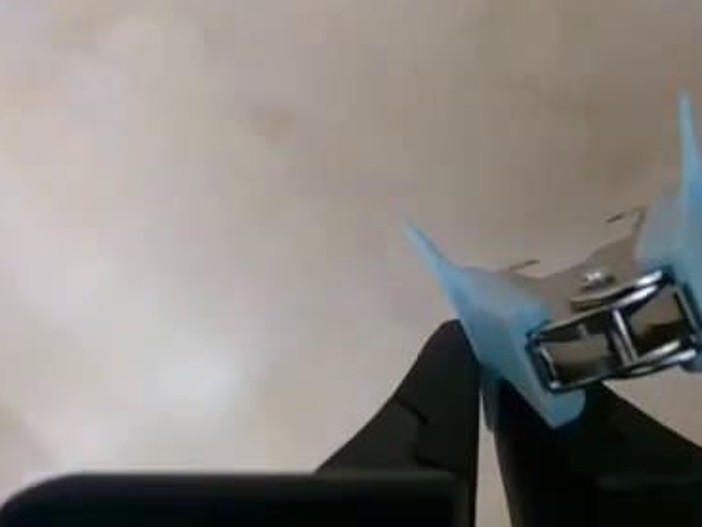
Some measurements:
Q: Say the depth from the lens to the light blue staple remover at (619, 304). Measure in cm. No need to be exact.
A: Its depth is about 7 centimetres.
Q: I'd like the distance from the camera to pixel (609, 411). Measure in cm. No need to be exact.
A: Roughly 7 centimetres.
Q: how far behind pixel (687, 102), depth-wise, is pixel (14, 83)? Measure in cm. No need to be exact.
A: Depth difference is 4 centimetres.
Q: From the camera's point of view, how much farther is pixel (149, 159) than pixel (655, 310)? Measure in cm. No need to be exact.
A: Close to 7 centimetres.
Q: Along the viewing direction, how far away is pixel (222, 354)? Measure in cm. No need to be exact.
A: I'd say 17 centimetres.
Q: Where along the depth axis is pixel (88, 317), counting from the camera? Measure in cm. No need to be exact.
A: Roughly 18 centimetres.
